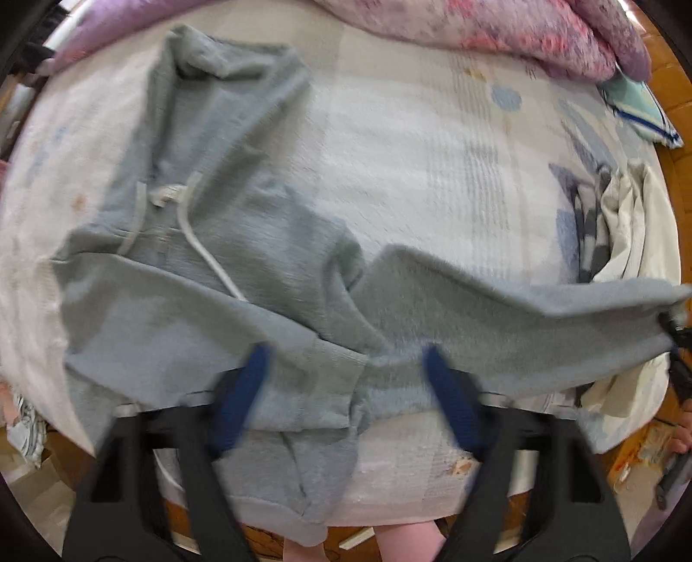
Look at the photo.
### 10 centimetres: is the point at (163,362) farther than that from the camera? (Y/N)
Y

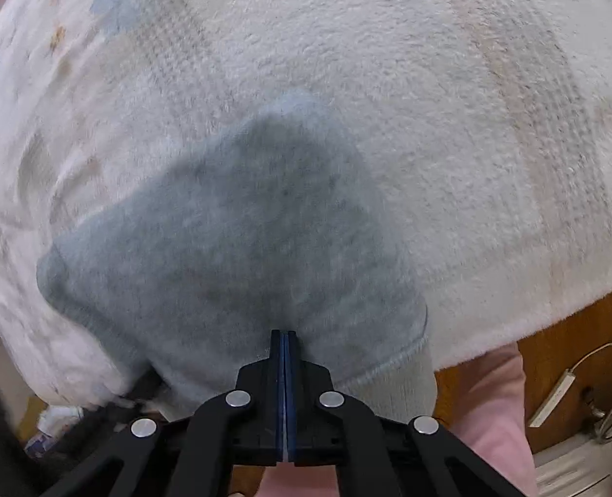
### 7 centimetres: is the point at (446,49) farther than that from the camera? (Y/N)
Y

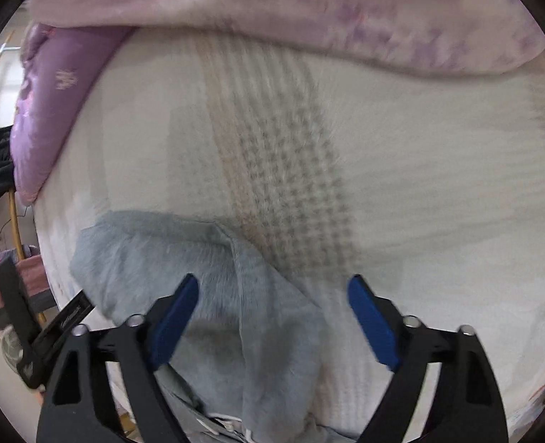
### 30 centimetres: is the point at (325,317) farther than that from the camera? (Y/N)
N

